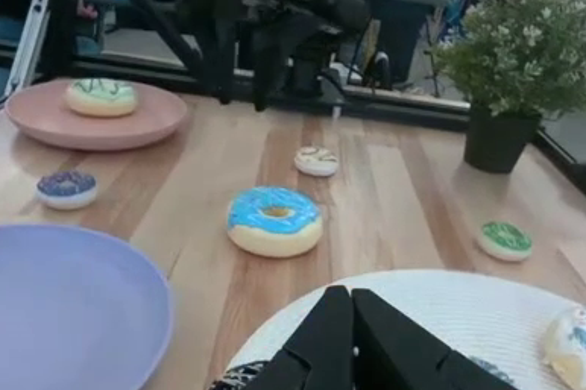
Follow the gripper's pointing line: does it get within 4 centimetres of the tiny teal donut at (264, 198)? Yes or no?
no
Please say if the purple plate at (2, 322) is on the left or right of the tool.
To center on the purple plate at (2, 322), the arm must translate left.
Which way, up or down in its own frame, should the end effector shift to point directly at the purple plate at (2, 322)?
For pointing at the purple plate at (2, 322), the required vertical shift in the gripper frame is down.
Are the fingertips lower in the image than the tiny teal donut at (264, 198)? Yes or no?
Yes.
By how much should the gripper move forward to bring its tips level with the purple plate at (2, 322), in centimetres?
The forward distance from the fingertips along the tool axis to the purple plate at (2, 322) is 16.3 centimetres.
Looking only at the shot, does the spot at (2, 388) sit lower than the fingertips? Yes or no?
Yes.
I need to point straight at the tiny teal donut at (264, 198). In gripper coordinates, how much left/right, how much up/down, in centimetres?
To line the gripper up with the tiny teal donut at (264, 198) in its own frame, it should move 4.5 centimetres left and 7.4 centimetres down.
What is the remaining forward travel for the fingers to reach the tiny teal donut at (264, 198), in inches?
Ignoring sideways offset, the tiny teal donut at (264, 198) is ahead of the fingertips along the gripper's axis by 12.5 inches.
